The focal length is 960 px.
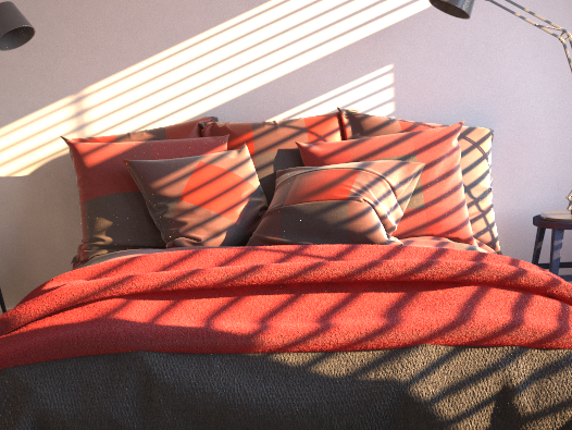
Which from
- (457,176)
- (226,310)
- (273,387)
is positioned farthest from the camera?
(457,176)

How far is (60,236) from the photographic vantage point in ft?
16.2

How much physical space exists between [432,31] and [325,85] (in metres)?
0.57

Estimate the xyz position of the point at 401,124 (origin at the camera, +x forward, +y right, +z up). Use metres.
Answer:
(4.61, 0.54, 0.42)

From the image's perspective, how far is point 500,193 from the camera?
16.2 feet

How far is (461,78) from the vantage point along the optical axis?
4853 mm

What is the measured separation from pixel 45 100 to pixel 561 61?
8.40ft

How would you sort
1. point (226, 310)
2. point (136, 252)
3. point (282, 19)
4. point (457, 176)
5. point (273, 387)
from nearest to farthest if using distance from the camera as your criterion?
point (273, 387)
point (226, 310)
point (136, 252)
point (457, 176)
point (282, 19)

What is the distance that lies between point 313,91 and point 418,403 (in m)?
2.47

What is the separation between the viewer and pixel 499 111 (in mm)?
4880

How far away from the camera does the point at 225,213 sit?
4043 mm

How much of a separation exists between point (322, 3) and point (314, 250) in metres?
1.90

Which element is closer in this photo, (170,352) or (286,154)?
(170,352)

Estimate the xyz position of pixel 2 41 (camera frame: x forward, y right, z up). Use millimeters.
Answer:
(4233, -1272, 779)

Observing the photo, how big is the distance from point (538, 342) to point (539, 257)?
2.32 m

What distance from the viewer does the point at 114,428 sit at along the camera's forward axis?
103 inches

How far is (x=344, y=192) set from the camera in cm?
389

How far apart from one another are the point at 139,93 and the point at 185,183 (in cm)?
92

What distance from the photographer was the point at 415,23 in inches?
189

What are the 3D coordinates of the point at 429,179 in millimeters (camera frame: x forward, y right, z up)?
(4184, 602, 152)

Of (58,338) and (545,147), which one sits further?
(545,147)

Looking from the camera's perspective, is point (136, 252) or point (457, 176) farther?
point (457, 176)

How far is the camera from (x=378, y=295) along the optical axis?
117 inches
